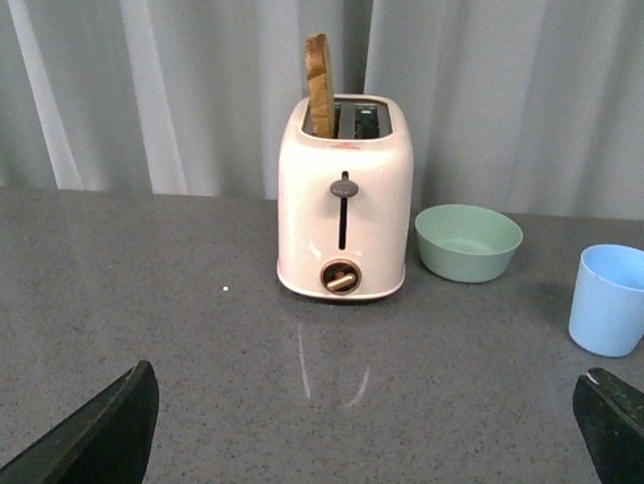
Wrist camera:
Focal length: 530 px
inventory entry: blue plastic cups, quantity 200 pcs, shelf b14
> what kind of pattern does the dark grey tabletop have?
fine speckles
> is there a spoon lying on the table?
no, there isn't
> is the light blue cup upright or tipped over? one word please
upright
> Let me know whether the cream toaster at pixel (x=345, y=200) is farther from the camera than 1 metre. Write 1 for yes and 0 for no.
0
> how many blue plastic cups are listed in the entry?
the entry lists 200 pcs of blue plastic cups.
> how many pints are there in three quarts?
there are six pints in three quarts.
